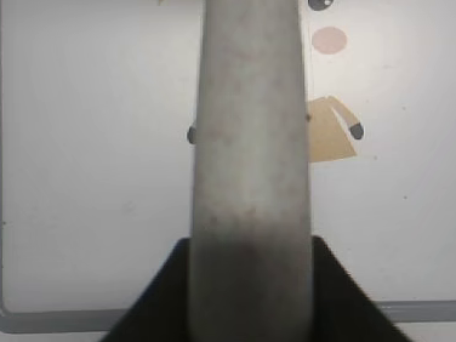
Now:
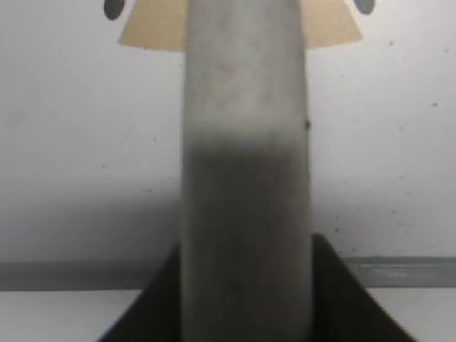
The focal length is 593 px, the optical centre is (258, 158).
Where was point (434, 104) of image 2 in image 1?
[404, 197]
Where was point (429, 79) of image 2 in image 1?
[400, 181]
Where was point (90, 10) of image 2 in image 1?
[177, 139]
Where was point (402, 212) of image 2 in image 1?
[386, 270]
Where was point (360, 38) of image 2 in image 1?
[355, 154]
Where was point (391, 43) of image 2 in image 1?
[374, 157]
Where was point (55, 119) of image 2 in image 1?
[151, 209]
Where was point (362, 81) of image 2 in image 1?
[356, 182]
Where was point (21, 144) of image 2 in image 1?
[126, 227]
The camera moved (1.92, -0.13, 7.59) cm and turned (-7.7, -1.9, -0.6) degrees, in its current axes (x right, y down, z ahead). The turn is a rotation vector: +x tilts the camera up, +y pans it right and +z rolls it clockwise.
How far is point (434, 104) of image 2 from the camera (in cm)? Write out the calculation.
In image 1: (404, 197)
Lens distortion: small
Corrected for the turn = (404, 197) rotated by (7.7, 1.9, 0.6) degrees = (425, 119)
Parallax in y = 119 − 104 = 15 px
Pixels from centre = 119 − 158 = -39 px
Depth = (focal length × move down − pixels from centre × move ahead) / parallax = (593 × (-0.13) − (-39) × 7.59) / 15 = (-77.09 − (-296.01)) / 15 = 218.92 / 15 = 14.6 cm
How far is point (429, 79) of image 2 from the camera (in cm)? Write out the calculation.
In image 1: (400, 181)
Lens distortion: small
Corrected for the turn = (400, 181) rotated by (7.7, 1.9, 0.6) degrees = (422, 103)
Parallax in y = 103 − 79 = 24 px
Pixels from centre = 103 − 158 = -55 px
Depth = (focal length × move down − pixels from centre × move ahead) / parallax = (593 × (-0.13) − (-55) × 7.59) / 24 = (-77.09 − (-417.45)) / 24 = 340.36 / 24 = 14.2 cm
